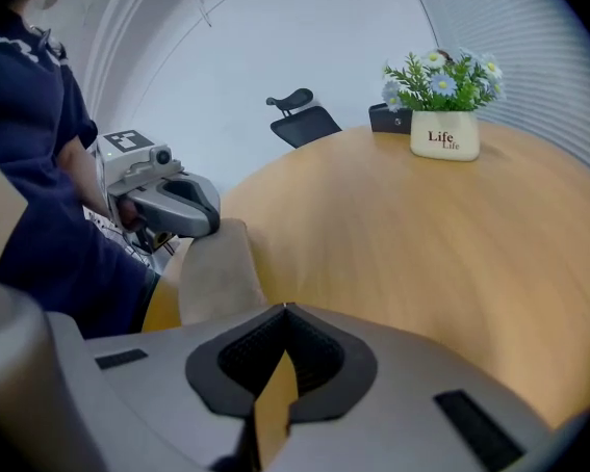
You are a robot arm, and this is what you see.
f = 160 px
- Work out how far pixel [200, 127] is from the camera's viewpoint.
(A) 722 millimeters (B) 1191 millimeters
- B
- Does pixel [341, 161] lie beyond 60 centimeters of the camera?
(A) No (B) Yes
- A
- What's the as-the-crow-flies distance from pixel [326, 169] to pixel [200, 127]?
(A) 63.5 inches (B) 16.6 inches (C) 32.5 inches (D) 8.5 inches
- A
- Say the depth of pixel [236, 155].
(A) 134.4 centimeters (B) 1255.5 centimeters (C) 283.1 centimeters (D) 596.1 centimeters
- A
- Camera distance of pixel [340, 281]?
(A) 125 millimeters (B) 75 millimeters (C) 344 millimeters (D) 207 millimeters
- A
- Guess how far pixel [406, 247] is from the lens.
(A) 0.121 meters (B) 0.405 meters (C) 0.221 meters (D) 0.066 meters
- A
